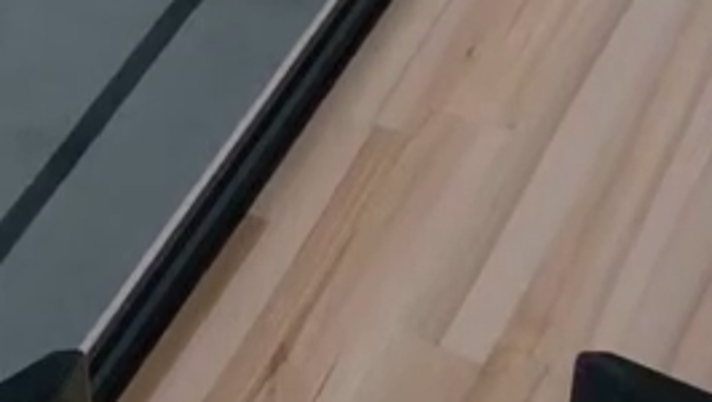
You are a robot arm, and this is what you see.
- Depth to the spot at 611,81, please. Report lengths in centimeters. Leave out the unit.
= 47.0
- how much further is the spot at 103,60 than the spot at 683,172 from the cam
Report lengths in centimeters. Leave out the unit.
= 148.8
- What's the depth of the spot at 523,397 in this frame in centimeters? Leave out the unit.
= 38.5
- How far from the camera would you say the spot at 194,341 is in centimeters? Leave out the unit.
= 44.1
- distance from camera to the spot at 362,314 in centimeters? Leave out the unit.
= 42.7
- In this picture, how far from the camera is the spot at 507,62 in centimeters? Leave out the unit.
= 49.5
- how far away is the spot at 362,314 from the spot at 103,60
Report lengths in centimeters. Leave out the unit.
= 164.1
